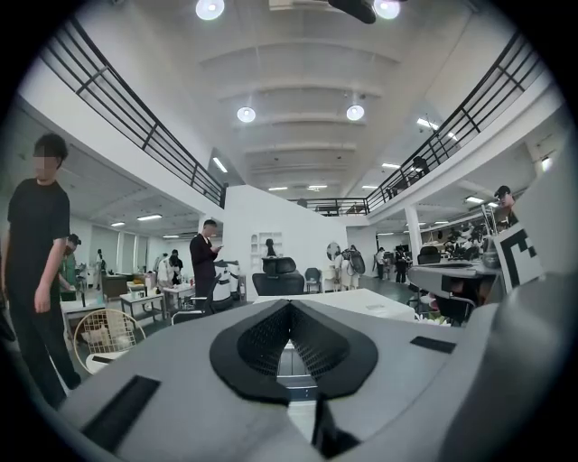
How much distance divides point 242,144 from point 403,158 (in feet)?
26.88

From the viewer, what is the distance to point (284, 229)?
431.2cm

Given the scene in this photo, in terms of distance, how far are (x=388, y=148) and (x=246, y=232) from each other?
7.16 m

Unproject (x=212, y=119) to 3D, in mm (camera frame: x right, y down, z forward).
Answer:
(-2637, -3858, 3522)

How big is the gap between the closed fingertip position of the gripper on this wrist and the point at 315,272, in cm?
417.2

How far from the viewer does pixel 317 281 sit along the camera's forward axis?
3884 mm

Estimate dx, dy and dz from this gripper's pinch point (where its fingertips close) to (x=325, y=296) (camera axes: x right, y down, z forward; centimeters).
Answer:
(12.5, 18.6, 35.5)

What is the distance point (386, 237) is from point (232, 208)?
28.575 feet

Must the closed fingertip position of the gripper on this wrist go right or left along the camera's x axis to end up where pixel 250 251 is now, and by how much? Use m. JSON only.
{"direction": "left", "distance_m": 1.213}

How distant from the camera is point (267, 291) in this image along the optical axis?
122.3cm

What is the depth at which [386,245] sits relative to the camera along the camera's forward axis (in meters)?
7.39

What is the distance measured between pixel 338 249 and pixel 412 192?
9.390 feet

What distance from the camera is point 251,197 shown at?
456.1 cm

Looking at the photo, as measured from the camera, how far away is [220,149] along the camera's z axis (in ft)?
14.35

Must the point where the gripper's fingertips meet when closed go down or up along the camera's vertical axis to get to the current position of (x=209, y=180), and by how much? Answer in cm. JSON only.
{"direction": "up", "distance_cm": 166.8}

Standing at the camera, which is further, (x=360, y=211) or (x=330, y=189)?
(x=330, y=189)

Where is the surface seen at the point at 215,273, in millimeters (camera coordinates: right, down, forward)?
(-1161, 668, 1935)

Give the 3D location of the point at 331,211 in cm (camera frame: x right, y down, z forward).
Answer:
(214.1, -100.4, 666.9)

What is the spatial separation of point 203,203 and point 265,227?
1993mm

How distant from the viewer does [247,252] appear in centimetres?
410.9

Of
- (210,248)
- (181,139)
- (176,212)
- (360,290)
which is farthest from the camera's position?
(176,212)

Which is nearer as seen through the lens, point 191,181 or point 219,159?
point 191,181

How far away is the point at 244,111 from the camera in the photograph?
306.6 cm

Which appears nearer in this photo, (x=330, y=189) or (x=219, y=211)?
(x=219, y=211)

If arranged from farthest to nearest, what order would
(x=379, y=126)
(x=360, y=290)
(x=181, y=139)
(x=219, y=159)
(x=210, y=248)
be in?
(x=219, y=159), (x=379, y=126), (x=181, y=139), (x=210, y=248), (x=360, y=290)

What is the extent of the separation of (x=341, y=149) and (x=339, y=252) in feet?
17.88

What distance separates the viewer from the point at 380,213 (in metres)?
4.93
